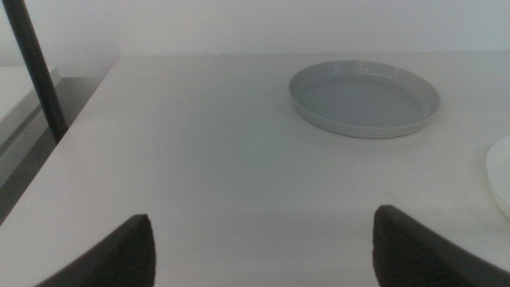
Q1. Alignment to the dark pole, two components please: lateral and vertical. Report lengths in centimetres. Answer in a sentence.
A1. Correction is 24.3 centimetres to the left and 0.1 centimetres up.

Q2. Camera-to-dark pole range? Report lengths in centimetres. Tell me briefly.
A2. About 39.7 centimetres from the camera.

